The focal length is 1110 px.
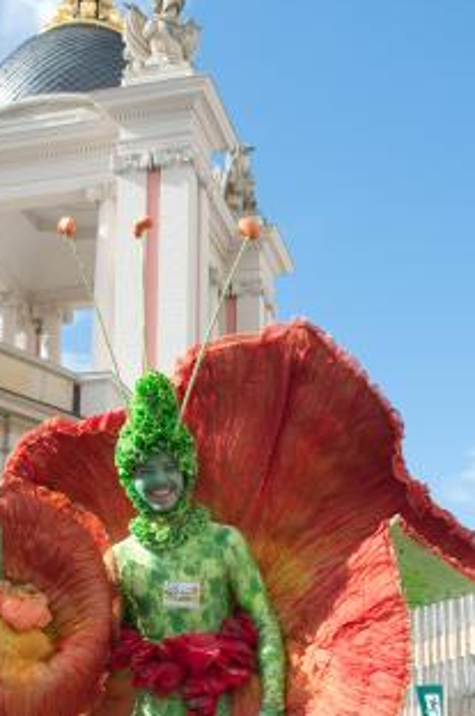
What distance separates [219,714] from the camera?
3.27m

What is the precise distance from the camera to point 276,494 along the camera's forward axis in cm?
366

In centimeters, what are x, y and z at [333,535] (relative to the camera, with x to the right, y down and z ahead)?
(31, 58, 358)

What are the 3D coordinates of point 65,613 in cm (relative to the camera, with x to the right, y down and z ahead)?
(-52, 77, 326)

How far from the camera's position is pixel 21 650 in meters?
3.17

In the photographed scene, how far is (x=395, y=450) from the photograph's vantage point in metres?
3.52

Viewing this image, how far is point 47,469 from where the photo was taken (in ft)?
12.5

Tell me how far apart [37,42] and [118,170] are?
6924 millimetres

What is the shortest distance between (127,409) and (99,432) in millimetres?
278

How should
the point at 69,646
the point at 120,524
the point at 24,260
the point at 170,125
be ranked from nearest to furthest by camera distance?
the point at 69,646
the point at 120,524
the point at 170,125
the point at 24,260

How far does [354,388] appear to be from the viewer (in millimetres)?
3565

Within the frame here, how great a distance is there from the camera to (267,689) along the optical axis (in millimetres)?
3162

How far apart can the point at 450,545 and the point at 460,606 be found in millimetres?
53686

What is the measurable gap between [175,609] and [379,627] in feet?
2.06

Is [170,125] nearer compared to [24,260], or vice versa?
[170,125]

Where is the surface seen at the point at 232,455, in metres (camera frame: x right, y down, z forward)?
(-0.02, 0.32, 3.65)

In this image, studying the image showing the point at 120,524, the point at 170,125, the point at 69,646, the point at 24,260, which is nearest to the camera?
the point at 69,646

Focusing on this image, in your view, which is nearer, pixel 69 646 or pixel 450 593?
pixel 69 646

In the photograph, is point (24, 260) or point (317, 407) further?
point (24, 260)

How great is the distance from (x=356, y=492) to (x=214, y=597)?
0.60 metres

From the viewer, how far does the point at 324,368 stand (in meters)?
3.59

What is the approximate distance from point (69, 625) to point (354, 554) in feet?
2.97

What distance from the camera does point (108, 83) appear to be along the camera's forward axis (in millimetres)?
26765
